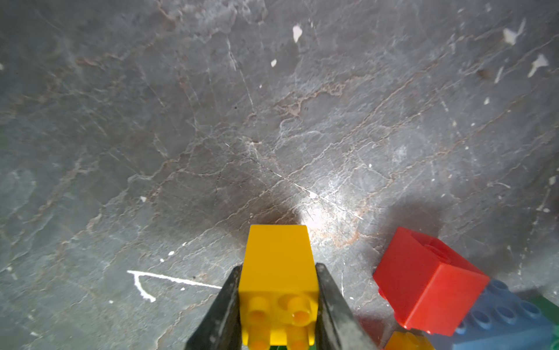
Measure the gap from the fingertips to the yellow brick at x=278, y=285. 0.025 m
